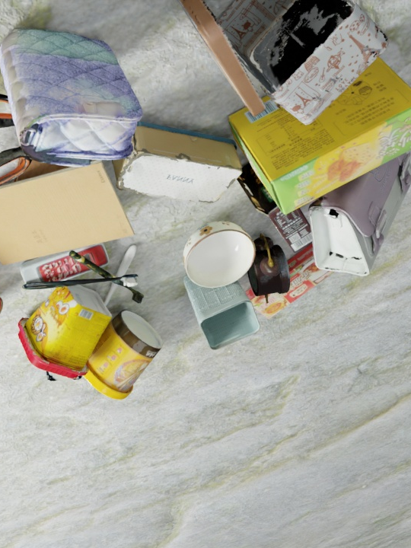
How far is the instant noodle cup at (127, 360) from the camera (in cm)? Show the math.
Edges: (146, 320), (97, 390)
Real size across the line of sight ~ 14.5 cm
Size in the image = sqrt((146 - 97)**2 + (390 - 320)**2) = 85 px
Focal length ~ 700 px
Distance = focal length * real size / size in the image = 700 * 14.5 / 85 = 119.4 cm
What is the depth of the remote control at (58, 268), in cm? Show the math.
Edges: (21, 275), (108, 256)
Real size across the line of sight ~ 13.7 cm
Size in the image = sqrt((108 - 21)**2 + (275 - 256)**2) = 89 px
Distance = focal length * real size / size in the image = 700 * 13.7 / 89 = 107.8 cm
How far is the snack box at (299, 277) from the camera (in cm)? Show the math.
Edges: (253, 306), (315, 262)
Real size across the line of sight ~ 13.4 cm
Size in the image = sqrt((315 - 253)**2 + (306 - 262)**2) = 76 px
Distance = focal length * real size / size in the image = 700 * 13.4 / 76 = 123.4 cm
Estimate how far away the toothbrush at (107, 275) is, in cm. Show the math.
Edges: (69, 254), (134, 254)
Real size across the line of sight ~ 10.3 cm
Size in the image = 134 - 69 = 65 px
Distance = focal length * real size / size in the image = 700 * 10.3 / 65 = 110.9 cm
